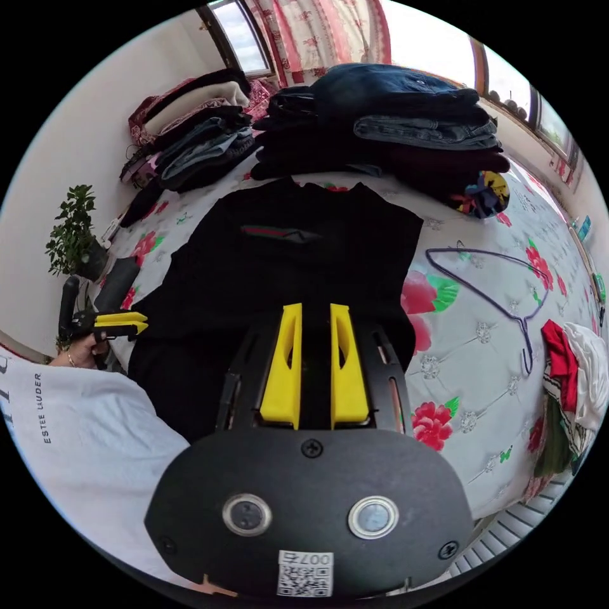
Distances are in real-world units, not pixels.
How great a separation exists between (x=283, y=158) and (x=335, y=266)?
15.03 inches

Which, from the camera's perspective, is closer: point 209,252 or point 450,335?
point 450,335

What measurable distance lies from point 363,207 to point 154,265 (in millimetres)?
600

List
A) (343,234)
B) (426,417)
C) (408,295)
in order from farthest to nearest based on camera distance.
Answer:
(343,234) → (408,295) → (426,417)

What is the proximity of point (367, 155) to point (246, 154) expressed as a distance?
53.6cm

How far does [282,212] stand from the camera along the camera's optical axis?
368 mm

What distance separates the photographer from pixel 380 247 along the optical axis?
0.925 feet

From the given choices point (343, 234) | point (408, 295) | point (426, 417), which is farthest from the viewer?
point (343, 234)

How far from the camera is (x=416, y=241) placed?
27.5 centimetres

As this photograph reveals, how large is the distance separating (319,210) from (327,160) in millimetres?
189

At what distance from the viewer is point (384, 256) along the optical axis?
27.3cm

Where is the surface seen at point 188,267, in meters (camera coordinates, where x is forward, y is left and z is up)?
(0.352, 0.270, 0.096)

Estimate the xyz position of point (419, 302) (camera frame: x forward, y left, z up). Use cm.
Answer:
(24.4, -17.8, 1.0)

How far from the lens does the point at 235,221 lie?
380 millimetres

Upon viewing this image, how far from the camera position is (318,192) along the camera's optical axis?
1.230ft

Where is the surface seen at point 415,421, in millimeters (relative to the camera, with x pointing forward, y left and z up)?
(184, -150, -152)

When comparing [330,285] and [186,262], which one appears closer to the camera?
[330,285]

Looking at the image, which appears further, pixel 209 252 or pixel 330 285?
pixel 209 252

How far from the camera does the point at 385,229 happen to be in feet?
0.977

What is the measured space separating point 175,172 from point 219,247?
0.505m

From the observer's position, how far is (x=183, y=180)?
1.634ft

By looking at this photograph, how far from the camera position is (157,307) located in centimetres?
33.4

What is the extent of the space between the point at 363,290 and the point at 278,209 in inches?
11.10
